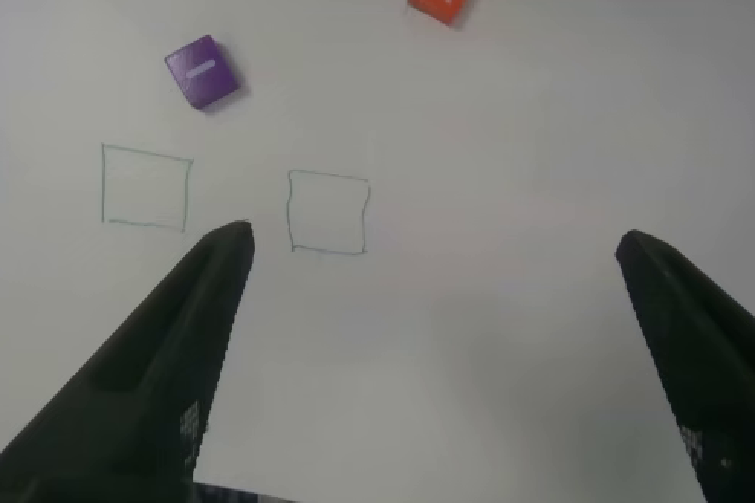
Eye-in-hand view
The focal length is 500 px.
Query: Answer with the object that is smaller in real life, the pen-drawn square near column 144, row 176 or the purple block near column 205, row 77.
Result: the purple block
Query: Given the location of the purple block near column 205, row 77, what camera-frame translation (left/right, up/down, forward/back) would bring the pen-drawn square near column 144, row 176 to it? In cm, please.
Result: 4 centimetres right, then 5 centimetres up, then 2 centimetres back
